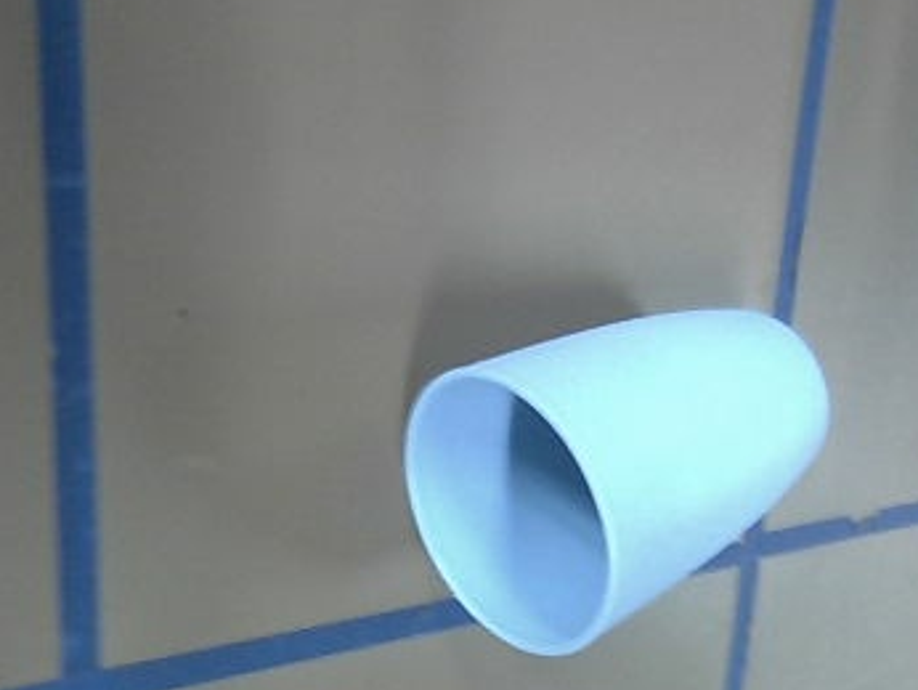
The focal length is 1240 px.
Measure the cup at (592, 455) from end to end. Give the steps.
Physical span ≈ 12.2 cm
Edges: (436, 564), (783, 323)
Apparent span = √((783 - 436)² + (564 - 323)²) = 422 px
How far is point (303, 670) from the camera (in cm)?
34.0
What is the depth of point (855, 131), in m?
0.41
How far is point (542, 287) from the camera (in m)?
0.35
